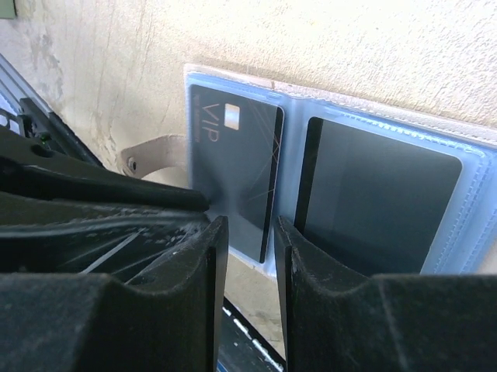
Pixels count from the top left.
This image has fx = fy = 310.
Tapping the grey credit card at pixel (235, 129) on its right side as the camera sees it: will that move the grey credit card at pixel (235, 129) away from the dark card at pixel (375, 193)?
a: yes
b: no
Answer: a
With col = int(2 * x / width), which index would the dark card at pixel (375, 193) get, column 1 or column 0?
a: column 0
b: column 1
Answer: b
If the image is covered over from the bottom upward, is the dark card at pixel (375, 193) hidden before the grey credit card at pixel (235, 129)?
a: yes
b: no
Answer: a
